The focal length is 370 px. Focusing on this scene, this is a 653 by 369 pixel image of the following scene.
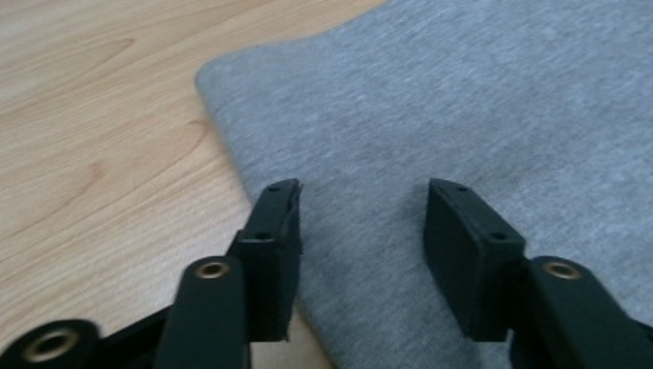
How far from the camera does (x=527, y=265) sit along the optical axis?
67 millimetres

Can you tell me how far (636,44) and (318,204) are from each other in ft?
0.403

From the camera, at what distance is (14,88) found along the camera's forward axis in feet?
0.530

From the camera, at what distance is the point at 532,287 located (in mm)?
63

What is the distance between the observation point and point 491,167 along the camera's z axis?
103 mm

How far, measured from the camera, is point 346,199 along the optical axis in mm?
102

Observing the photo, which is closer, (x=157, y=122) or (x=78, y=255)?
(x=78, y=255)

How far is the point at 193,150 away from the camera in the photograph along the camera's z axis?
136mm

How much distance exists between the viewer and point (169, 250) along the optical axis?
0.393 ft

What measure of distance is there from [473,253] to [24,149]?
0.554 feet

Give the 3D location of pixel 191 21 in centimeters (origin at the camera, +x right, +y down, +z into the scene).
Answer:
(-6.2, -7.6, 16.9)

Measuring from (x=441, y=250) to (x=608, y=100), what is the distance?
3.11 inches

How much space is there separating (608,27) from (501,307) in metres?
0.121

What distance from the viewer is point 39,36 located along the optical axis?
176mm

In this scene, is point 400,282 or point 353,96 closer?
point 400,282

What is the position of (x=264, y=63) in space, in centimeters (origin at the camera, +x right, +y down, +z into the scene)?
(-2.3, -4.5, 13.7)

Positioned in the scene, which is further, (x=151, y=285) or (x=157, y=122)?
(x=157, y=122)
